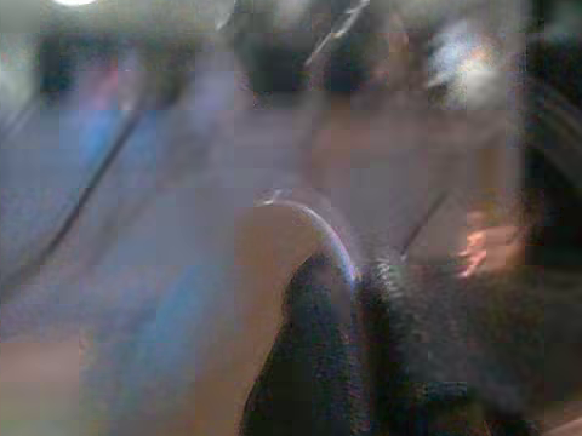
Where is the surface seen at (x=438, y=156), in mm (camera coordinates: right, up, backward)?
(237, 97, -783)

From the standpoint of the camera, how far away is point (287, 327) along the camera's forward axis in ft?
0.242

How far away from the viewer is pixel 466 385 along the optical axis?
60mm

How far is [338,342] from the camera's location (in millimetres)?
68

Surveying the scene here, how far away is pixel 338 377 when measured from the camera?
6.2cm

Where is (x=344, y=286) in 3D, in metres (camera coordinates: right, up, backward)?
(0.009, -0.012, -0.081)

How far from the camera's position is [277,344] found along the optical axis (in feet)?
0.239

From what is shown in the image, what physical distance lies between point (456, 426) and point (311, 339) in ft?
0.073

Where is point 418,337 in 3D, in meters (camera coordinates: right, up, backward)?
(0.018, -0.017, -0.066)

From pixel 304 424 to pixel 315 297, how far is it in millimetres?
23

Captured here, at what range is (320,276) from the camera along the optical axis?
0.083 meters

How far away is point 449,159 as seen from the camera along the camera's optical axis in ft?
2.579

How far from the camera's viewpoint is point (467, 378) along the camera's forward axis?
0.200 ft

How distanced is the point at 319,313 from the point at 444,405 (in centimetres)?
2.3

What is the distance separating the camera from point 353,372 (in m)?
0.063
